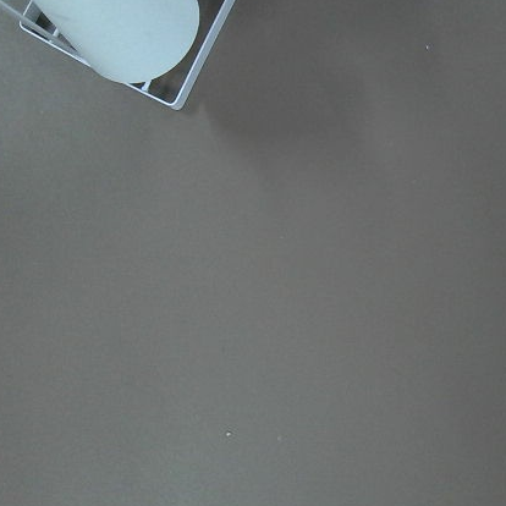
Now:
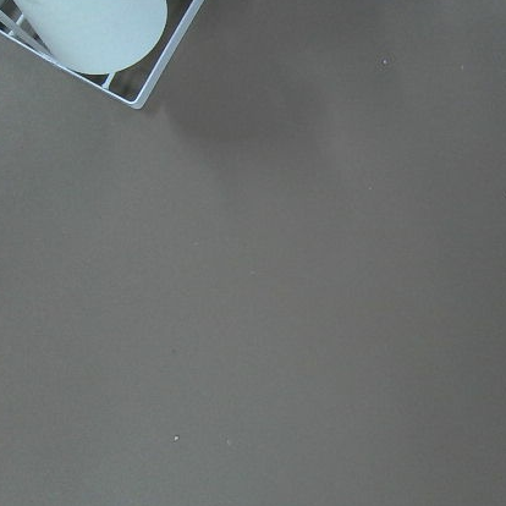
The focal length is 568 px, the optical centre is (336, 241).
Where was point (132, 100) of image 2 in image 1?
[172, 102]
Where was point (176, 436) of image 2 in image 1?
[228, 432]
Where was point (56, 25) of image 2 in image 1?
[89, 38]
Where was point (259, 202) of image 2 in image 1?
[301, 199]
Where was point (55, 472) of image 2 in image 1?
[116, 465]
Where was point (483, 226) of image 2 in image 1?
out of view
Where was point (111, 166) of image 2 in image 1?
[155, 168]
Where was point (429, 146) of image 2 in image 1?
[476, 134]
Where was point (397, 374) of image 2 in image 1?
[446, 371]
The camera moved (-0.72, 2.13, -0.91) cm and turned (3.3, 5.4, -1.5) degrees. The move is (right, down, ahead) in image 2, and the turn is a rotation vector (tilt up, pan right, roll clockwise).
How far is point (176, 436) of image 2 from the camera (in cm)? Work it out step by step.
Same point in image 1: (228, 432)
Lens distortion: small
Corrected for the turn = (228, 432) rotated by (-3.3, -5.4, 1.5) degrees = (163, 470)
Shift in y = 470 - 436 = 34 px
Pixels from centre = 470 - 241 = 229 px
Depth = (focal length · move down - pixels from centre · move ahead) / shift = (568 · 2.13 - 229 · (-0.91)) / 34 = (1209.84 - (-208.39)) / 34 = 1418.23 / 34 = 41.7 cm
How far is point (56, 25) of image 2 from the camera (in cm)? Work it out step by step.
Same point in image 1: (89, 38)
Lens distortion: small
Corrected for the turn = (89, 38) rotated by (-3.3, -5.4, 1.5) degrees = (33, 59)
Shift in y = 59 - 25 = 34 px
Pixels from centre = 59 - 241 = -182 px
Depth = (focal length · move down - pixels from centre · move ahead) / shift = (568 · 2.13 - (-182) · (-0.91)) / 34 = (1209.84 - 165.62) / 34 = 1044.22 / 34 = 30.7 cm
